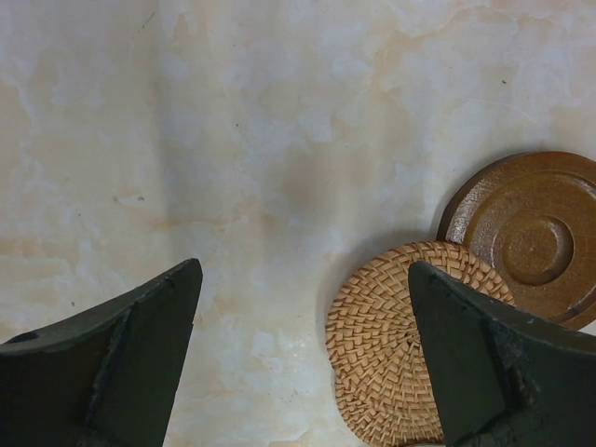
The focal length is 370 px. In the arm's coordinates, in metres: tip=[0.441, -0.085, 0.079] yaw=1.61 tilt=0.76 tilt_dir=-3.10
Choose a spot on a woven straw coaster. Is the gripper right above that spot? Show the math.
Woven straw coaster: pixel (384, 391)
Where the gripper would land: (306, 246)
Offset right in the picture ~ 0.046 m
Offset up in the picture ~ -0.085 m
Picture right, in the arm's axes = (cos(yaw), sin(yaw)) = (cos(1.61), sin(1.61)) = (-0.039, 0.999)
Picture up, in the arm's axes = (-sin(yaw), cos(yaw)) = (-0.999, -0.039)
Move = offset right * picture right + offset up * picture up = 0.046 * (-0.039, 0.999) + (-0.085) * (-0.999, -0.039) = (0.083, 0.049) m
New position = tip + move = (0.441, -0.085) + (0.083, 0.049) = (0.524, -0.036) m
Distance to move = sqrt(0.083**2 + 0.049**2) = 0.096 m
Lined up (within 0.02 m)? 0.096 >= 0.02, so no
